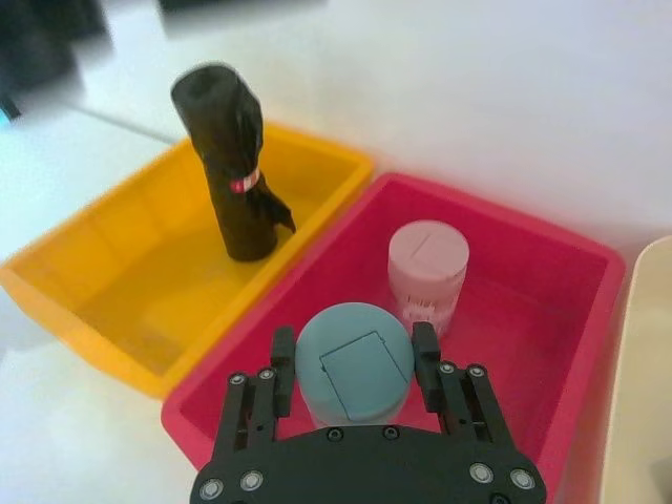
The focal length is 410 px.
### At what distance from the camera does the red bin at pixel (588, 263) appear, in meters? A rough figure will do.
0.27 meters

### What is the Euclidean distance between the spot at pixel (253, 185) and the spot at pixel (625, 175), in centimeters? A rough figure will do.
26 centimeters

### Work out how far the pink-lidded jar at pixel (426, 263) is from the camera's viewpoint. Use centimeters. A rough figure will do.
25 centimeters

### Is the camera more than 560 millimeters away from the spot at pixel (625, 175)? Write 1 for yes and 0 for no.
0

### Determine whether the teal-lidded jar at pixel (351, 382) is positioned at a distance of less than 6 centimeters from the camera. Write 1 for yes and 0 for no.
0

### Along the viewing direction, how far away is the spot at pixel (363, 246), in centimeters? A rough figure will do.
33 centimeters

